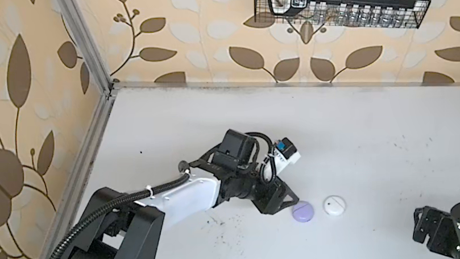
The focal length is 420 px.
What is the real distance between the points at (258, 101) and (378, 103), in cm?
35.1
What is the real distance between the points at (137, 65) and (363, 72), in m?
0.66
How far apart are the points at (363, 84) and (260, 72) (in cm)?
30.6
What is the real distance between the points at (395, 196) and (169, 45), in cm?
71.6
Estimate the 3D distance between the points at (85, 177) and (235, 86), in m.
0.47
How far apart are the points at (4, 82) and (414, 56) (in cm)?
99.6
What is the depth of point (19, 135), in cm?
87.2
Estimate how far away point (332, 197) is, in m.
0.97
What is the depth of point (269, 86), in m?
1.25
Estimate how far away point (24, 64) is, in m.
0.92
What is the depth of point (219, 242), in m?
0.93
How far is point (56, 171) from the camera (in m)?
1.02
